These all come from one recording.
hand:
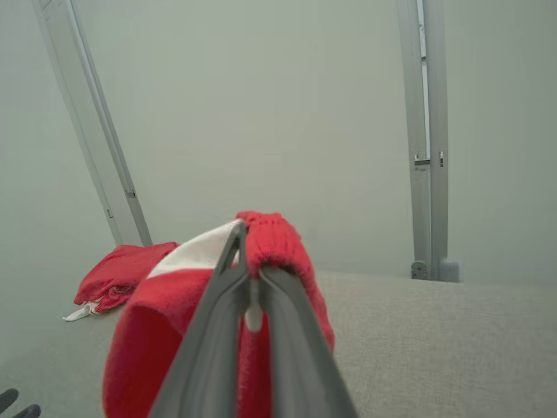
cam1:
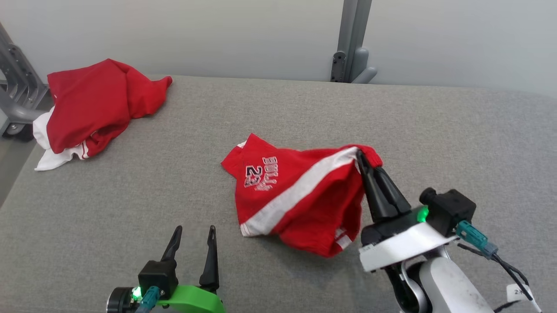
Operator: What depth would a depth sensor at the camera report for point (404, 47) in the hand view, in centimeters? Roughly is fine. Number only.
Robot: 55
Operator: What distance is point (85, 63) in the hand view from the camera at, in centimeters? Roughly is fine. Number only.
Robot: 78
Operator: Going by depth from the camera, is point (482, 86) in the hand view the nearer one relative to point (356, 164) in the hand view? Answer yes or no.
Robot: Yes.
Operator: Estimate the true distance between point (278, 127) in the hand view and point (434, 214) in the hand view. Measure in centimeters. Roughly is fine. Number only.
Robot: 39
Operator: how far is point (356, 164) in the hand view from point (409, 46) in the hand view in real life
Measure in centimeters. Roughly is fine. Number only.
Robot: 24
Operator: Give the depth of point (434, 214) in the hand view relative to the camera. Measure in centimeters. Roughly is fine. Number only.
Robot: 64
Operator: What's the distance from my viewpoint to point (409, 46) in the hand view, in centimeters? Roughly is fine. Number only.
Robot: 54
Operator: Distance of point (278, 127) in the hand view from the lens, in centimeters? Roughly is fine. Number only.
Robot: 69
